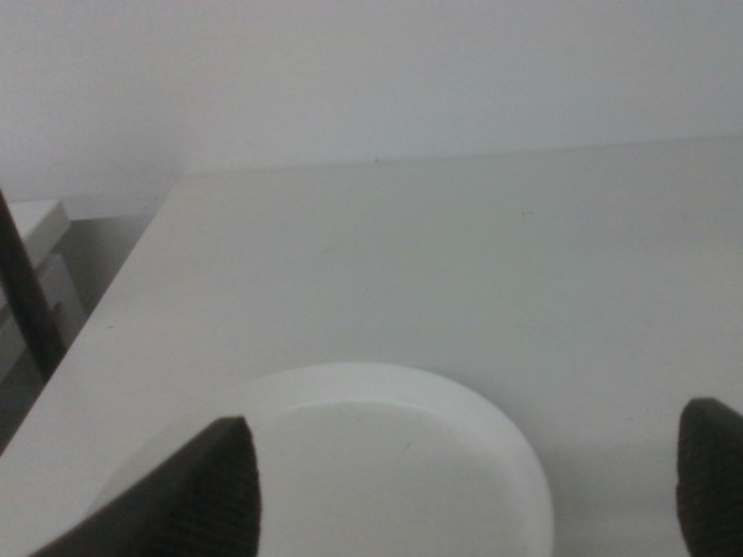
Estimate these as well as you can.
left or right from the gripper to the dark pole at <3, 231> ... Left
the dark pole at <3, 231> forward separation from fingertips along the tool axis ... 26.9 cm
